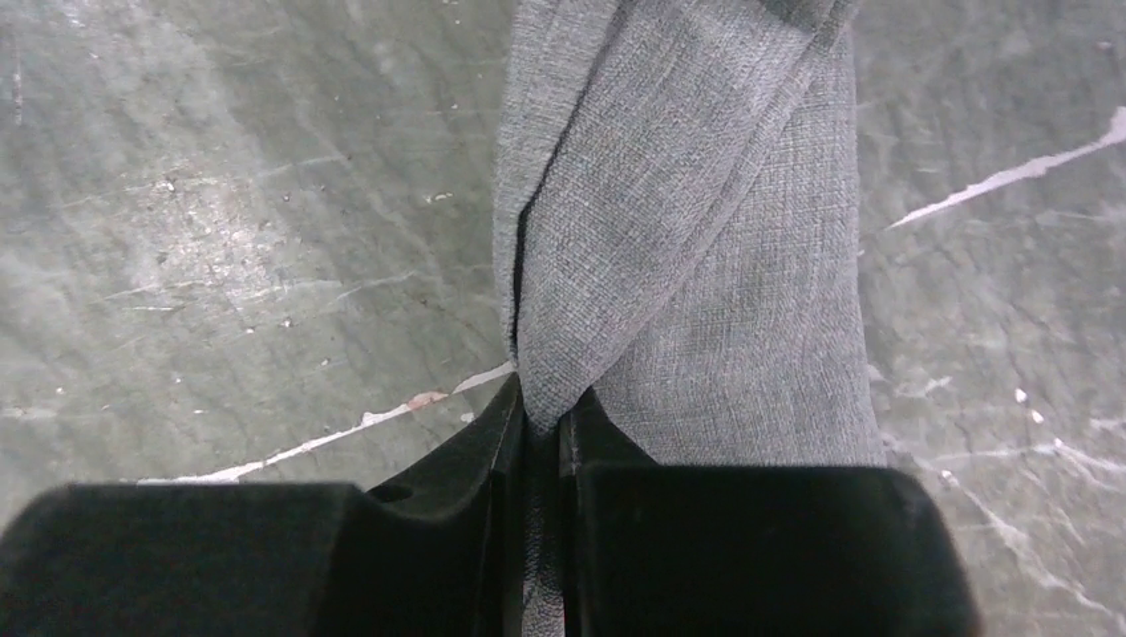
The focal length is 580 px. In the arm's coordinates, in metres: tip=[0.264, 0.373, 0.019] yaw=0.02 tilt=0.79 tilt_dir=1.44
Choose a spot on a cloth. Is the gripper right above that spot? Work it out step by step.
Cloth: at (673, 222)
Spot straight below the gripper: (551, 388)
Error right in the image ~ 0.027 m
Error up in the image ~ 0.041 m
Image right, in the arm's axes = (cos(yaw), sin(yaw)) = (cos(0.02), sin(0.02)) = (1.000, 0.020)
Image up, in the arm's axes = (-sin(yaw), cos(yaw)) = (-0.020, 1.000)
Move = error right * image right + error up * image up = 0.027 * (1.000, 0.020) + 0.041 * (-0.020, 1.000) = (0.026, 0.042) m
New position = tip + move = (0.264, 0.373) + (0.026, 0.042) = (0.290, 0.415) m
Length of the move = sqrt(0.026**2 + 0.042**2) = 0.049 m
Lined up (within 0.02 m)? 0.049 >= 0.02, so no
